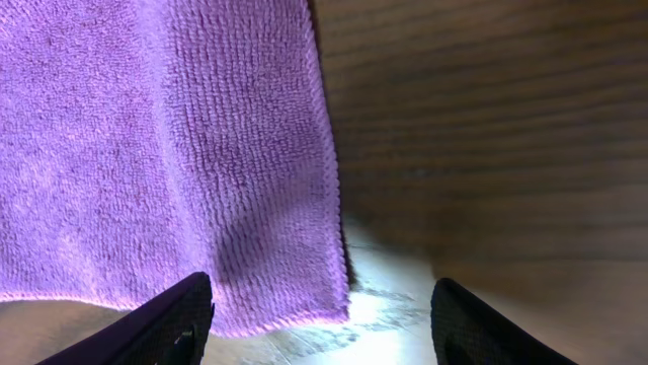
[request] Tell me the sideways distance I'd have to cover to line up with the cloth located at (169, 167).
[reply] 5.3 centimeters left
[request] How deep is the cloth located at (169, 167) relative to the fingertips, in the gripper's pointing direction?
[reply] About 3.4 centimeters
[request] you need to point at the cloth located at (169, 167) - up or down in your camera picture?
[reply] Up
